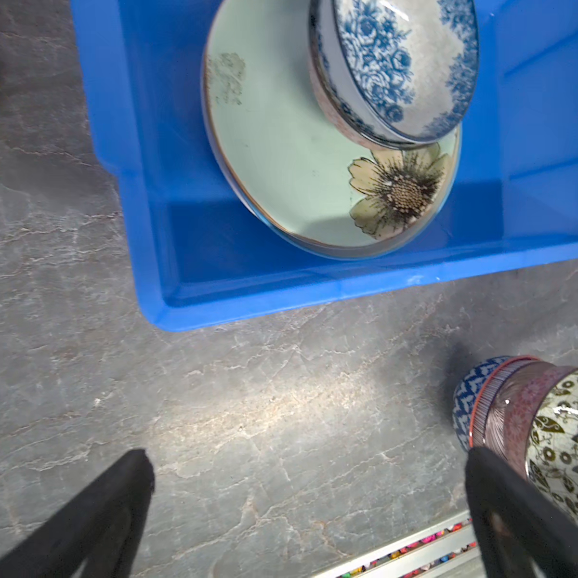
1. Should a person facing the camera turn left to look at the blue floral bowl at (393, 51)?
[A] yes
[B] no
A
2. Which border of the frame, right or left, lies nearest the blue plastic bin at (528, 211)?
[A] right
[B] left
A
